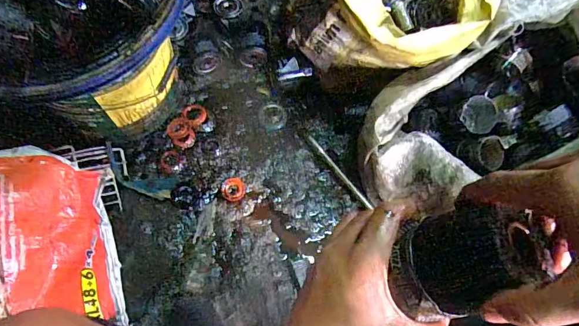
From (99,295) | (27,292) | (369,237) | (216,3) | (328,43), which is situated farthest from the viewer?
(216,3)

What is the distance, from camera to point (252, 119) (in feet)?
2.92

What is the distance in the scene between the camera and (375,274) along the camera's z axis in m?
0.28

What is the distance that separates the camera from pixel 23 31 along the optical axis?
50.8 cm

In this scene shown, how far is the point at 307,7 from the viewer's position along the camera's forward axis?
32.42 inches

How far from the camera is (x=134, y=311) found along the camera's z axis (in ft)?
2.27

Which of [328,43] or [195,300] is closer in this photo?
[195,300]

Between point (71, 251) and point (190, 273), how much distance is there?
0.23 meters

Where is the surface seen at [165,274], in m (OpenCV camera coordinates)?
(-0.229, 0.206, 0.738)

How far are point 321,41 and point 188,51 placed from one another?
0.29 m

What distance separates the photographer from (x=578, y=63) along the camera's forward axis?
32.38 inches

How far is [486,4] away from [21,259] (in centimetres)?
79.7

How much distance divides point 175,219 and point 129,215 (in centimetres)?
8.8

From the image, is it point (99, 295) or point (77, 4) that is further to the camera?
point (99, 295)

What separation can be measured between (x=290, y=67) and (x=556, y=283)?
72.4cm

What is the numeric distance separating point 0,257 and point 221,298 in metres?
0.37

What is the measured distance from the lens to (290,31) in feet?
2.89

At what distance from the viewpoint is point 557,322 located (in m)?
0.21

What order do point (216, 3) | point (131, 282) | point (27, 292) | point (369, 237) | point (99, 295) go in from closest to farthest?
point (369, 237)
point (27, 292)
point (99, 295)
point (131, 282)
point (216, 3)

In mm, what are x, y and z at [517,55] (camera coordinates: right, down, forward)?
(429, -201, 793)

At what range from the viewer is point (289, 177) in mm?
850

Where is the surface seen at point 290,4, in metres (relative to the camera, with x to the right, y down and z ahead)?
(0.002, -0.321, 0.846)
